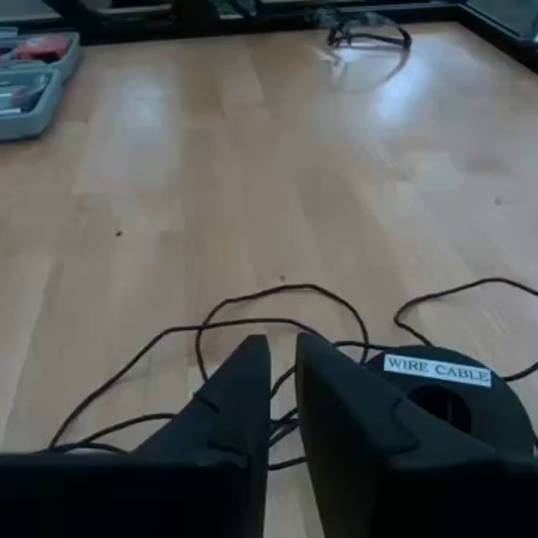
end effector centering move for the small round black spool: Right 8 cm / down 5 cm.
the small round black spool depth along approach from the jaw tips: 5 cm.
